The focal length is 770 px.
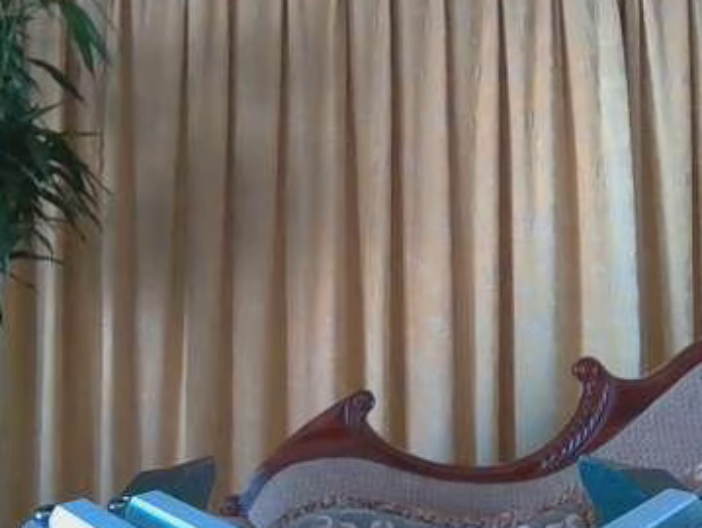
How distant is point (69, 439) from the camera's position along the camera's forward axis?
2.449 meters

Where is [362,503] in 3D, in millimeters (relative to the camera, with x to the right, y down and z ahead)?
(25, 521, 1654)

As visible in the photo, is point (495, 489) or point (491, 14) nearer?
point (495, 489)

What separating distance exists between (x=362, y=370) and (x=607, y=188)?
37.46 inches

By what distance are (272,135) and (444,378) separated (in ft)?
3.130

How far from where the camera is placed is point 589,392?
73.40 inches

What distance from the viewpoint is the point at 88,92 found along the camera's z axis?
2.549 metres

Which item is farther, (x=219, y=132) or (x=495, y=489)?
(x=219, y=132)

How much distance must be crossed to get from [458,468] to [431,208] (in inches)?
35.60

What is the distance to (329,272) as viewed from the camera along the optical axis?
2462 millimetres

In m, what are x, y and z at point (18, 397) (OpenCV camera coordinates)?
(-1.074, 0.434, 2.477)

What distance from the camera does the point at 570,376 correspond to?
2361 mm

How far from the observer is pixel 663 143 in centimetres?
244.4

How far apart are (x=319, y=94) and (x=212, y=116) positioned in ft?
1.174

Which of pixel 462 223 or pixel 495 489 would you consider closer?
pixel 495 489

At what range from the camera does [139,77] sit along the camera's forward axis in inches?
100.71

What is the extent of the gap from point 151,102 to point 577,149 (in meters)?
1.384

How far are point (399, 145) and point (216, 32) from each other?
71.3 cm

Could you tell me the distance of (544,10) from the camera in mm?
2492

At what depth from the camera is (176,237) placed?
250.7 cm

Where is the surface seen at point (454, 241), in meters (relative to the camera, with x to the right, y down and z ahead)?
(0.328, -0.070, 2.445)
